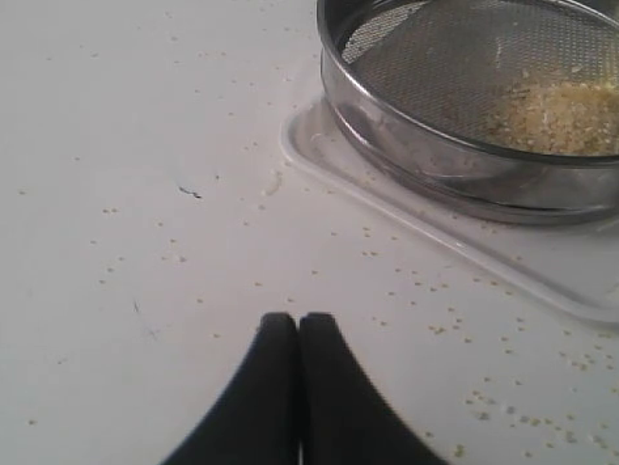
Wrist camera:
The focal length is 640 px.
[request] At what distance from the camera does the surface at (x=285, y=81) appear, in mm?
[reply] About 379 mm.
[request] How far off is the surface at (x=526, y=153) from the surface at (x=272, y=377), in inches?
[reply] approx 7.8 in
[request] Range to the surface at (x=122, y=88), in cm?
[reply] 37.6 cm from the camera.
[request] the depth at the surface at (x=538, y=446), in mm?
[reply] About 235 mm from the camera.
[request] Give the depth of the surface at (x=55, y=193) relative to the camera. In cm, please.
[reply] Somewhere near 31.7 cm.
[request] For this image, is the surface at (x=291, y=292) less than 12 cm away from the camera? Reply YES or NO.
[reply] NO
